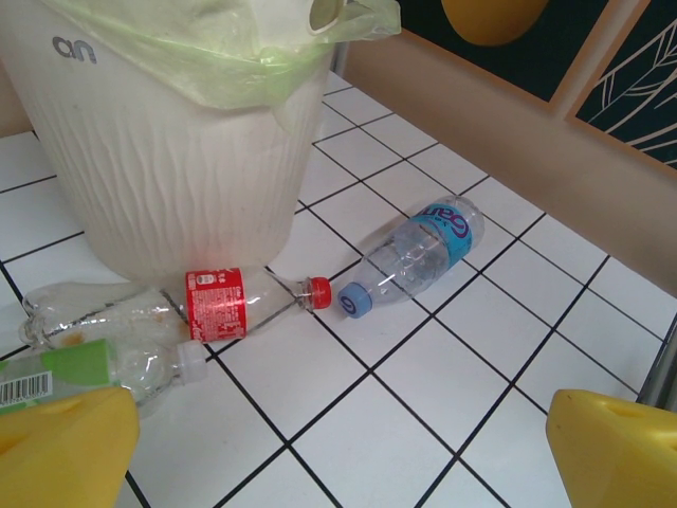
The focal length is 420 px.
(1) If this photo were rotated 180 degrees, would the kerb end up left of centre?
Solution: yes
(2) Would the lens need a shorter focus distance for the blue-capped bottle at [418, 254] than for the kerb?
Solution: yes
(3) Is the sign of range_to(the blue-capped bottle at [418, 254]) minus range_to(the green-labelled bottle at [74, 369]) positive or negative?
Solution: positive
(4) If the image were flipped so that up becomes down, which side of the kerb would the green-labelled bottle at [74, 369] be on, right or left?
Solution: left
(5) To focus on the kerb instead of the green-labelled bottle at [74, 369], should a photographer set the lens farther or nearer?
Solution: farther
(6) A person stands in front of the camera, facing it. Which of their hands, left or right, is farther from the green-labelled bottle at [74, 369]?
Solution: left
